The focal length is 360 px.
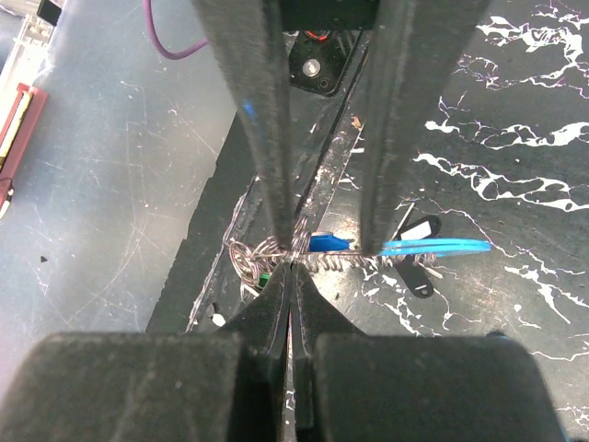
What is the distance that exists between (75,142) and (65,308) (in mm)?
239

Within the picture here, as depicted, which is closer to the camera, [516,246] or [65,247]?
[516,246]

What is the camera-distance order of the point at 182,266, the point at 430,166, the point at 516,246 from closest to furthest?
the point at 516,246, the point at 430,166, the point at 182,266

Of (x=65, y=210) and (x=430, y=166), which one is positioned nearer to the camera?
(x=430, y=166)

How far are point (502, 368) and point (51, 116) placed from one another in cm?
67.3

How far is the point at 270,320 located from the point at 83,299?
49.5cm

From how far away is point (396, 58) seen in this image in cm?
7.6

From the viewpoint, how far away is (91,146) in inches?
20.14

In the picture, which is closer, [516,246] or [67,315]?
[516,246]

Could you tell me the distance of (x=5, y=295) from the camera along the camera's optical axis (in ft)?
1.775

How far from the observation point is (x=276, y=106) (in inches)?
3.36

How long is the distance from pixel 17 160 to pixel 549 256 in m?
0.705

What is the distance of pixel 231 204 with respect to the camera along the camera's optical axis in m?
0.421

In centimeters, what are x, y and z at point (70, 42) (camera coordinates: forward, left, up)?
(55.4, 34.9, 28.2)

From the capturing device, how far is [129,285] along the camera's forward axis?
461mm

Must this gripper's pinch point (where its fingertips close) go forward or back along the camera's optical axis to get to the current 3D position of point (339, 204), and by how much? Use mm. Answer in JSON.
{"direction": "forward", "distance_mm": 228}

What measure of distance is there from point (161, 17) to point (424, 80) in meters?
0.531

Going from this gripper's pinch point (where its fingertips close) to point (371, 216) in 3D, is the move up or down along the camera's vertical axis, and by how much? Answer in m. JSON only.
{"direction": "up", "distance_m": 0.022}

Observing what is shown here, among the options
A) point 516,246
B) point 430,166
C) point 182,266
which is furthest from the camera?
point 182,266

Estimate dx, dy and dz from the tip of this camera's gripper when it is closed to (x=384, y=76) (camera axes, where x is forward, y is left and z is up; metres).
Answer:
(-0.069, -0.021, 0.053)

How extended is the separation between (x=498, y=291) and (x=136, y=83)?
50.6 centimetres

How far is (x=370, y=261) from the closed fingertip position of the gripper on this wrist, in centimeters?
22.6

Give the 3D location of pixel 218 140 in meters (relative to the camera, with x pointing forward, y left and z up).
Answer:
(0.437, 0.093, 0.102)

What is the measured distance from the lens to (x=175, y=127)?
18.21 inches

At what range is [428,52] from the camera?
75 millimetres

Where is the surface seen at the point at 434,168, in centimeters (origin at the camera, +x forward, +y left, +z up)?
(34.9, -13.6, 5.5)

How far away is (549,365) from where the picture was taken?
300mm
